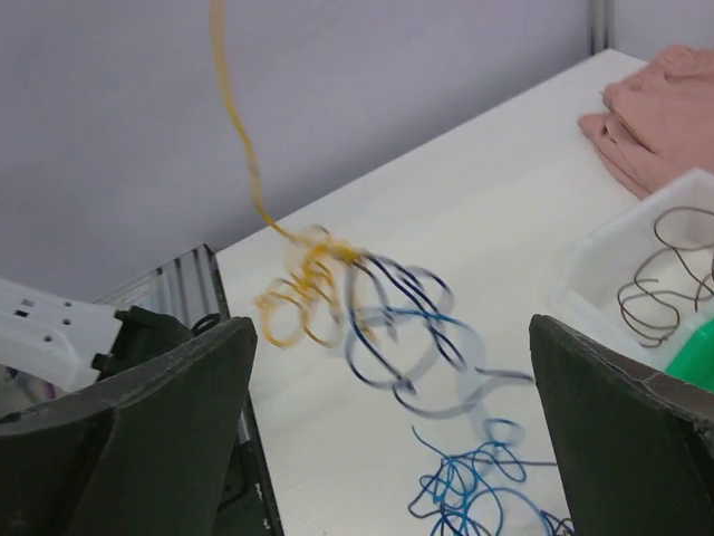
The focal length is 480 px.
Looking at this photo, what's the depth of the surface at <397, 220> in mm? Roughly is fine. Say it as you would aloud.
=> Six hundred thirty-three millimetres
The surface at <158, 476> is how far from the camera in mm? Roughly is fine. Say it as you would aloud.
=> Ninety-three millimetres
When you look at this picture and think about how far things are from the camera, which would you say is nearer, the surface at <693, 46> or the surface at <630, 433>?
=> The surface at <630, 433>
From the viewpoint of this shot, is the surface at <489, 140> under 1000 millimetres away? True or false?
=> True
